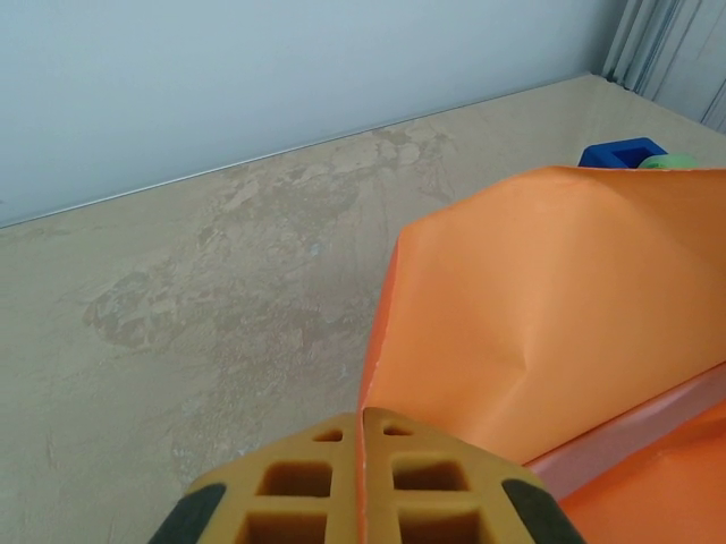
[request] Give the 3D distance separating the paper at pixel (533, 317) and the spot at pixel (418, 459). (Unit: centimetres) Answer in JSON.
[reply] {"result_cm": 4.4}
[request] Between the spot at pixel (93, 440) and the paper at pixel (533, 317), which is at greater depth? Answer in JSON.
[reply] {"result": "spot at pixel (93, 440)"}
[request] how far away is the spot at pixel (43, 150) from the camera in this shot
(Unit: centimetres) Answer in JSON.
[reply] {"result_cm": 44.0}
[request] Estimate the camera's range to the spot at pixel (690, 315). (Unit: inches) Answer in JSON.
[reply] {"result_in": 4.4}
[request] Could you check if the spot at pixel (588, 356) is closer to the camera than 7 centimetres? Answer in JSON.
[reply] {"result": false}
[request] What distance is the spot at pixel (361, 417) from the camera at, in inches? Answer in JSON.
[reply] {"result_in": 3.4}
